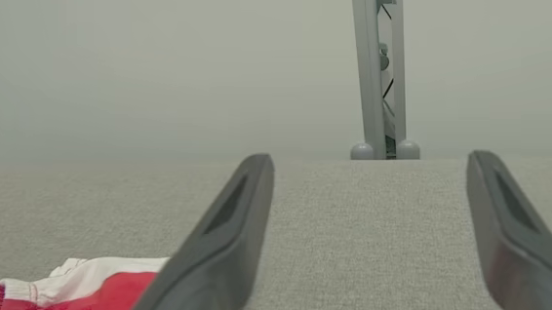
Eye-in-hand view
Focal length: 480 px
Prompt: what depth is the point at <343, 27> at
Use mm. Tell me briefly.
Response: The range from the camera to the point at <343, 27> is 703 mm.

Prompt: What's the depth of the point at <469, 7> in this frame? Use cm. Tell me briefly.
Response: In this image, the depth of the point at <469, 7> is roughly 64 cm.

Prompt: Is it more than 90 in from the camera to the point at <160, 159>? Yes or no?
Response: no

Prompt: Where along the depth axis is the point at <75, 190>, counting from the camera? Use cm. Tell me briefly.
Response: From the viewpoint of this photo, the point at <75, 190> is 52 cm away.

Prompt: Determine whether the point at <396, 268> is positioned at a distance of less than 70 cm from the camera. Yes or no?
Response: yes

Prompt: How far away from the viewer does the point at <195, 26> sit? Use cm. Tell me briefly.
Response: The point at <195, 26> has a depth from the camera of 76 cm.

